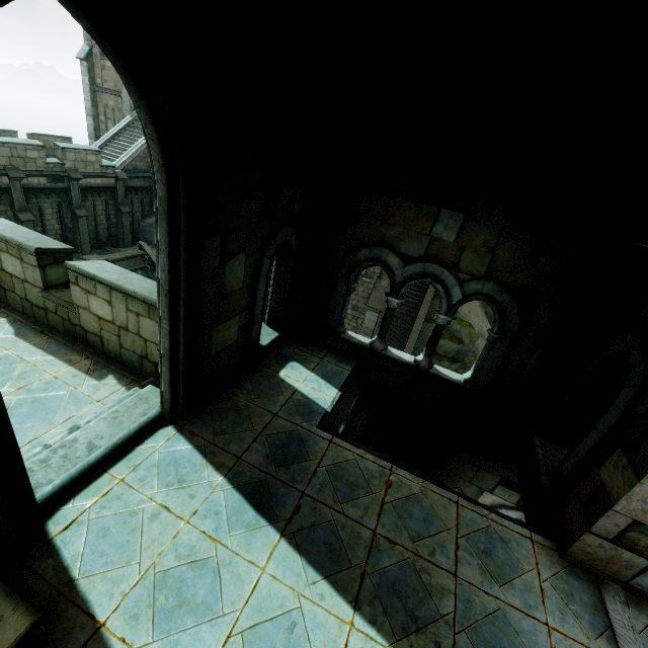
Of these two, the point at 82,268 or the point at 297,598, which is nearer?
the point at 297,598

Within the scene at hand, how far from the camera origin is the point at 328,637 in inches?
113

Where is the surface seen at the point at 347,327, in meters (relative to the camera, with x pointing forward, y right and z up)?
(20.45, 1.50, -0.22)

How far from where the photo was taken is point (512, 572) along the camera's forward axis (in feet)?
12.2

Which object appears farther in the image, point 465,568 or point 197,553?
point 465,568

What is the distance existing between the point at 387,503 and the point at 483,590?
125cm

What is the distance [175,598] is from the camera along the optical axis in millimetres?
2881

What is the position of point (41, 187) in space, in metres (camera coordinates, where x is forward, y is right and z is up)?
(17.27, -15.08, 7.26)

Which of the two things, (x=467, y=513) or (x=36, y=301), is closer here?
(x=467, y=513)

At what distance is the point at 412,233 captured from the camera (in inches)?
221

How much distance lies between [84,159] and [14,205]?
14.8 ft

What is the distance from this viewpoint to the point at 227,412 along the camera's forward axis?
4.87 m

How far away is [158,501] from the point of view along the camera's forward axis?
11.7 ft

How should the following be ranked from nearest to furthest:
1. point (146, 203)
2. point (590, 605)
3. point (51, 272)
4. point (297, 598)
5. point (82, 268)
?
1. point (297, 598)
2. point (590, 605)
3. point (82, 268)
4. point (51, 272)
5. point (146, 203)

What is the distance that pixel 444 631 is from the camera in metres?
3.09

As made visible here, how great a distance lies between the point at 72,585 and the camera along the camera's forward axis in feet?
9.22

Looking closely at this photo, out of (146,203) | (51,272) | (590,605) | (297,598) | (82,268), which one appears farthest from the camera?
(146,203)

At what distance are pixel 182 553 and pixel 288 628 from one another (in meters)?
1.20

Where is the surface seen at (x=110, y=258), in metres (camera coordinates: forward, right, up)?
(19.02, -12.51, 3.83)

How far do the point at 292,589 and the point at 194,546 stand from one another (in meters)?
1.05

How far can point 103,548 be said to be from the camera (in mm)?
3090

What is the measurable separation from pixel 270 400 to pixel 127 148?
968 inches

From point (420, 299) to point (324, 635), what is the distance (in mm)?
22462
